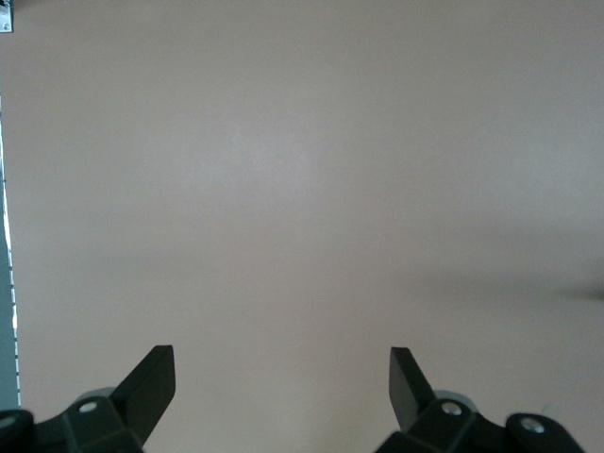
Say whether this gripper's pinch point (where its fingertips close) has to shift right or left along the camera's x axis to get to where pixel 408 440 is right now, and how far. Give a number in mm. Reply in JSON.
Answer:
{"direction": "right", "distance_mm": 35}

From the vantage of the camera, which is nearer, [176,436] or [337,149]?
[337,149]

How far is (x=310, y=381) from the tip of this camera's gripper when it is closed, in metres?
0.54

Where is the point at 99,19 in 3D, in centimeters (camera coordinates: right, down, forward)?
(-37.2, -38.2, 65.6)

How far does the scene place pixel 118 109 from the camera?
0.67 meters

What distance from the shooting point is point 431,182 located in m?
0.58

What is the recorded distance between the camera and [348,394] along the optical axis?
648 mm

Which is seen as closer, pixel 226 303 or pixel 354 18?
pixel 354 18

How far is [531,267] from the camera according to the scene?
0.57 metres

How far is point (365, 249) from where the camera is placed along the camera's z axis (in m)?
0.61

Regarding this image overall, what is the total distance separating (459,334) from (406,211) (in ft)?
0.72

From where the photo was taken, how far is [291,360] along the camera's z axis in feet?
2.17

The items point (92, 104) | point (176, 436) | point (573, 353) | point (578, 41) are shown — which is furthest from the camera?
point (176, 436)

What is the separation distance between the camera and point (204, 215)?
66.0cm

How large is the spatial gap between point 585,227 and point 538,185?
0.09 metres

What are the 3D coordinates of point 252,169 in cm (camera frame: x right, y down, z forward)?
(-9.1, -10.6, 63.3)

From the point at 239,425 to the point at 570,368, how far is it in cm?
58.1

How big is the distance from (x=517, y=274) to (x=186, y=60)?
656 mm

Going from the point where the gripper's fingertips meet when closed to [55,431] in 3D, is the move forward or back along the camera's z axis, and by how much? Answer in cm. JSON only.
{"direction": "back", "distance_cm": 6.1}

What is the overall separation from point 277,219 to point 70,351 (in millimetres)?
528

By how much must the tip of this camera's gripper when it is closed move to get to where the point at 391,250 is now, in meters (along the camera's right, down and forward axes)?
(0.153, -0.029, 0.441)

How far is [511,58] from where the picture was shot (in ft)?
1.77

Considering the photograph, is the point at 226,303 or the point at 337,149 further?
the point at 226,303

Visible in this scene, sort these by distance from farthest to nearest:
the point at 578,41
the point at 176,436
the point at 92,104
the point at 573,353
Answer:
the point at 176,436
the point at 92,104
the point at 573,353
the point at 578,41

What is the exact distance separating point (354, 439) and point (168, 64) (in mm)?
747

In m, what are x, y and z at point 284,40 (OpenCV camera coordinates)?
(-0.034, -0.313, 0.598)

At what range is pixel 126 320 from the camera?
2.352 ft
